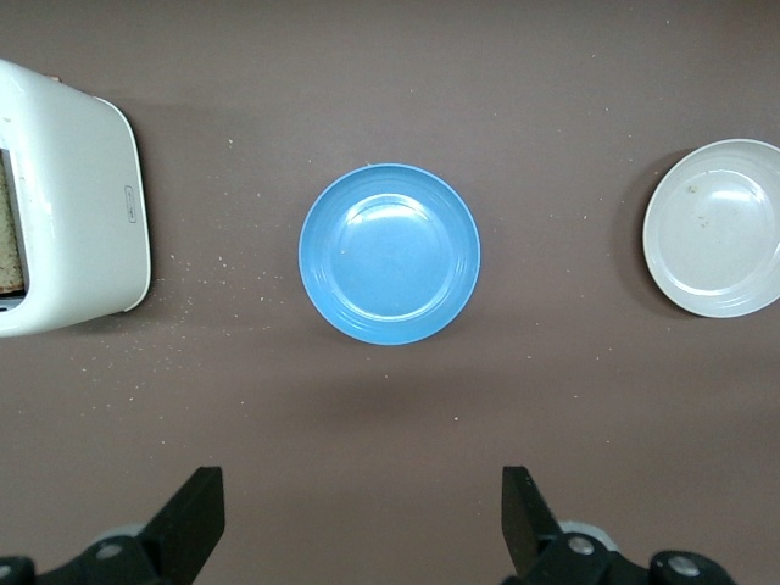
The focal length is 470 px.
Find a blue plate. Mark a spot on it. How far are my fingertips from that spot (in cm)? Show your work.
Where the fingertips would meet: at (364, 476), depth ≈ 16.4 cm
Blue plate: at (388, 252), depth ≈ 53.5 cm
Forward = object depth − fingertip depth = 53.5 − 16.4 = 37.1 cm
Right of the fingertips ≈ 0.4 cm
Down from the fingertips ≈ -11.3 cm
Total distance = √(forward² + right² + down²) = √(37.1² + 0.4² + (-11.3)²) = 38.8 cm
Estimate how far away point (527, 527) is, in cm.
11.9
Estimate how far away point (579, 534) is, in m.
0.11
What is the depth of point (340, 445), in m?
0.58
